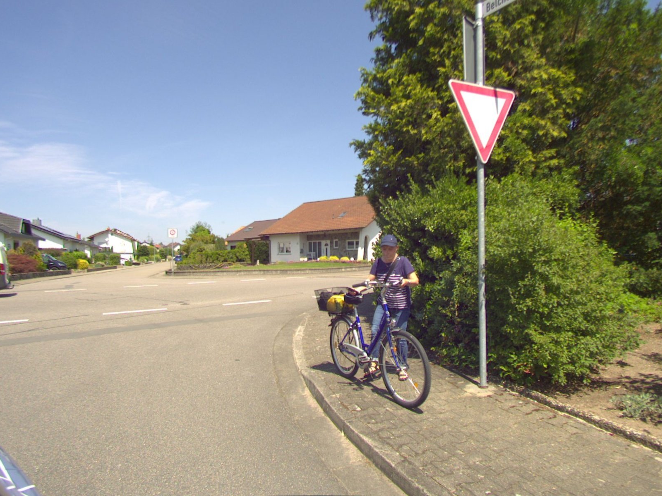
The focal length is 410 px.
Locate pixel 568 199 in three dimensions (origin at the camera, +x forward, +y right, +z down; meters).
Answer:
(6.64, 3.76, -0.75)

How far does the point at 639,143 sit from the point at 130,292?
16.4 m

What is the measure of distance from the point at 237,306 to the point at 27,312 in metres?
5.38

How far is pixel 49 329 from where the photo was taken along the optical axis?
26.6 ft

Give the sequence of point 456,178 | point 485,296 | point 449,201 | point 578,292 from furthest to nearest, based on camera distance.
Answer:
point 456,178 → point 449,201 → point 485,296 → point 578,292

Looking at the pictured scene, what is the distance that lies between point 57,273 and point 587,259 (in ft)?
135

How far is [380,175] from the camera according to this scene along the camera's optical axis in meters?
7.52

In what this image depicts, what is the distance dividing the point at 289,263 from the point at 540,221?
40.6 metres

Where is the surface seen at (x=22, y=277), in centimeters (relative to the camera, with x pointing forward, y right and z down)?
(1447, -1103, 101)

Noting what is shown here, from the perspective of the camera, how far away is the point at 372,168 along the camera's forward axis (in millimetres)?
8016

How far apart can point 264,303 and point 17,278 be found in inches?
373

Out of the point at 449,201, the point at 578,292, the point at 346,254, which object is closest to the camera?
the point at 578,292

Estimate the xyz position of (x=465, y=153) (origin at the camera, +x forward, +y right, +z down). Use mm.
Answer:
(6731, 2177, -1493)

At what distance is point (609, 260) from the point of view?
4.02 metres

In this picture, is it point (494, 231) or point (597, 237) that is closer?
point (597, 237)

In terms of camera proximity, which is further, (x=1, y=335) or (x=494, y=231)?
(x=1, y=335)

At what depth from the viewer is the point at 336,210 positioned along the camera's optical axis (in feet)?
151

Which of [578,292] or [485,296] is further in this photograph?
[485,296]

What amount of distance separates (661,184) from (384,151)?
15.5 ft

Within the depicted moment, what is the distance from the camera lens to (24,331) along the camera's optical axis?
7780 millimetres

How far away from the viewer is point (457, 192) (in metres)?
6.01

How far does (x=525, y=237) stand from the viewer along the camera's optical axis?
3966 millimetres

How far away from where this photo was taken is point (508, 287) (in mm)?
4214
